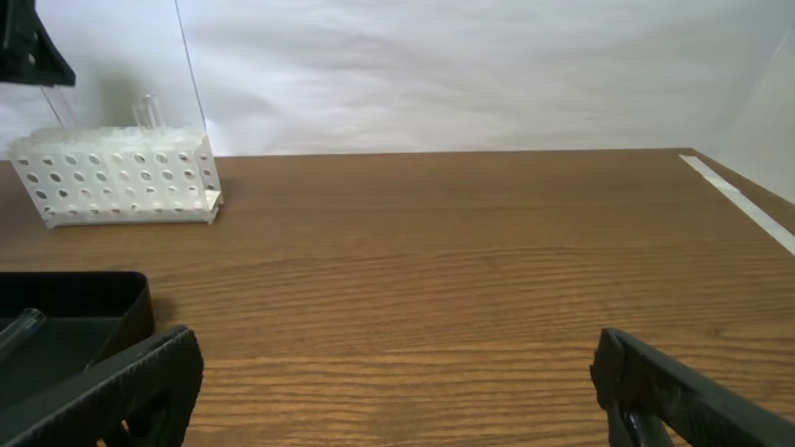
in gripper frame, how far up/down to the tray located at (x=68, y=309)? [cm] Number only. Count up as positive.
-14.4

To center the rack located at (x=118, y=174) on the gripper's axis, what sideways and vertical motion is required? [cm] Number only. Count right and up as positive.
[-29.7, -7.8]

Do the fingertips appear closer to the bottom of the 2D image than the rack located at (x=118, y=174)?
Yes

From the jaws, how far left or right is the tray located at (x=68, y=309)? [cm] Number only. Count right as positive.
-27.3

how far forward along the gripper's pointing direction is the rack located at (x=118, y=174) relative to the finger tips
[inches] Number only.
12.7

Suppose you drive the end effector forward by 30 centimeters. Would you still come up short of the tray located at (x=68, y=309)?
No

